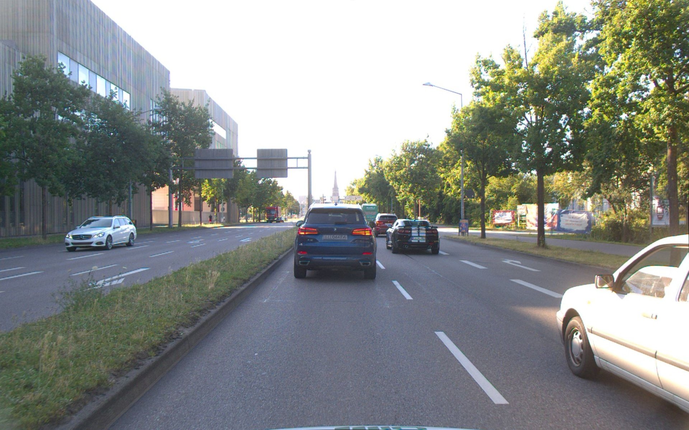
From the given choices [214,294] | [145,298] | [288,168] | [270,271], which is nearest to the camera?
[145,298]

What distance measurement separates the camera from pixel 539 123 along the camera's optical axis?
24011mm

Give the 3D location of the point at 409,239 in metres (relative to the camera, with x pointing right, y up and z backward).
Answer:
(2.26, -1.03, -22.03)

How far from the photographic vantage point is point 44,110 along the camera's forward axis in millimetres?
32539

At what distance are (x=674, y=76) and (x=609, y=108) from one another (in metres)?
2.05

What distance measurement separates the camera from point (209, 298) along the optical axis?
878 centimetres

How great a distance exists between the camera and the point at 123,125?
42415mm

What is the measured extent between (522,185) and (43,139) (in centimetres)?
4896

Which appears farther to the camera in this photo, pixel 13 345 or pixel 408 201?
pixel 408 201

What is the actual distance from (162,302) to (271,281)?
16.2 ft

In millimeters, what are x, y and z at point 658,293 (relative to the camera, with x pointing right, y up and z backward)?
(2441, -620, -4588)

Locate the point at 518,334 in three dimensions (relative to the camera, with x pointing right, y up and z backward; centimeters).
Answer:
(219, -153, -754)

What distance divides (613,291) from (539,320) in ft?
9.63

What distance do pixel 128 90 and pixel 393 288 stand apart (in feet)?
209

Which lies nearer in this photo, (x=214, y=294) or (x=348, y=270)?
(x=214, y=294)

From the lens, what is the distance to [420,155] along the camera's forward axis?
64.2m

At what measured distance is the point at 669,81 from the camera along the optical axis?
49.5 feet

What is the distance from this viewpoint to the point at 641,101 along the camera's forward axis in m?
16.3

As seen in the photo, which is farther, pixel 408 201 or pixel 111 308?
pixel 408 201

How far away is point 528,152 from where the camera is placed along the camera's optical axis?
26.0 metres

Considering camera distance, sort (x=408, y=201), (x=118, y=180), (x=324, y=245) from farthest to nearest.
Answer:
(x=408, y=201)
(x=118, y=180)
(x=324, y=245)

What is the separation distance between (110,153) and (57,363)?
134ft

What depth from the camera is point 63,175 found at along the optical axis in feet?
117
